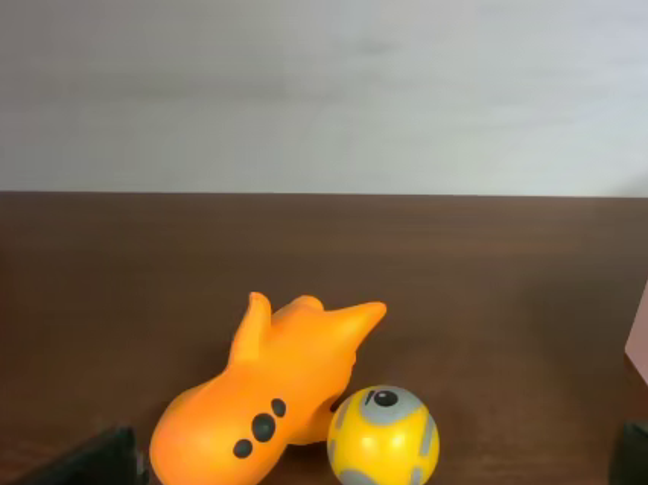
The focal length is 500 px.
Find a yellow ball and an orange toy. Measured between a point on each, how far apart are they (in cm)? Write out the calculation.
Yellow ball: pixel (382, 440), depth ≈ 23.4 cm
Orange toy: pixel (256, 411), depth ≈ 24.9 cm
Offset in the image plane ≈ 6.4 cm
Depth offset = 24.9 - 23.4 = 1.5 cm
Total distance = √(offset in the image plane² + depth offset²) = √(6.4² + 1.5²) = 6.6 cm
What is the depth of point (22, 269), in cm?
46.7
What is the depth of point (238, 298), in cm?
42.5
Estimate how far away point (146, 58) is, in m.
0.55
